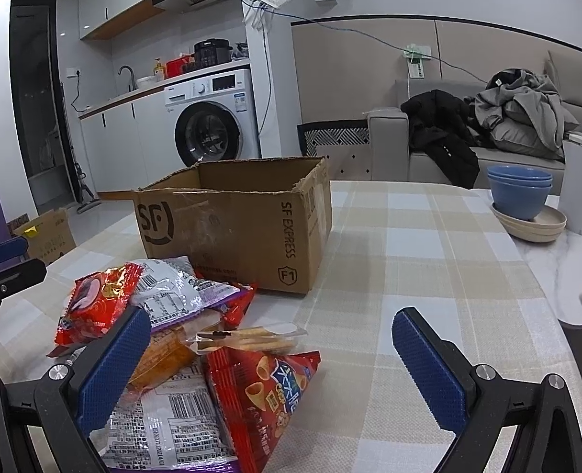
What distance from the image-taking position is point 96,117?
7.776 ft

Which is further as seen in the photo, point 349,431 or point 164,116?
point 164,116

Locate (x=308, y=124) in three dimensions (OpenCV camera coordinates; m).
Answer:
(0.169, -0.994, 2.487)

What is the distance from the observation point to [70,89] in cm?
230.5

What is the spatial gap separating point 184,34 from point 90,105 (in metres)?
1.439

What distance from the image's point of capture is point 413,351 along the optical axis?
3.60 inches

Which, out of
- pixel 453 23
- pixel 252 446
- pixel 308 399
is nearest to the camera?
pixel 252 446

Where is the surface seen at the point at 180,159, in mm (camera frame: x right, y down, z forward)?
(-842, -593, 2085)

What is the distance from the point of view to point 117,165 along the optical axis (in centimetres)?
252.8

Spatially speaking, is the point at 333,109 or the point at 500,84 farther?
the point at 333,109

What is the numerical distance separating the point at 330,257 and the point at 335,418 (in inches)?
9.06

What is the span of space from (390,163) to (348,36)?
153.1 cm

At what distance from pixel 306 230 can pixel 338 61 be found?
2.568 m

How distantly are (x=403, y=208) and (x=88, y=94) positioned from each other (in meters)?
3.682

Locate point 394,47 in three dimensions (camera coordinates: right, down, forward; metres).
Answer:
(0.949, -1.664, 2.101)

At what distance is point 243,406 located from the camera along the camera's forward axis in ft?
0.485

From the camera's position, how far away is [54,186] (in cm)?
301.1

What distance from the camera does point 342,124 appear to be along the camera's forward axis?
7.942 feet

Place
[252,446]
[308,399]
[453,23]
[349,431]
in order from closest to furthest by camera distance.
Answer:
[252,446] < [349,431] < [308,399] < [453,23]

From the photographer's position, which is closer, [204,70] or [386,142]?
[386,142]

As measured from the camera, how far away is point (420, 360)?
0.085m

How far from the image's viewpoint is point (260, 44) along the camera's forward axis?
1596 mm

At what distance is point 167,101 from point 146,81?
0.476 meters
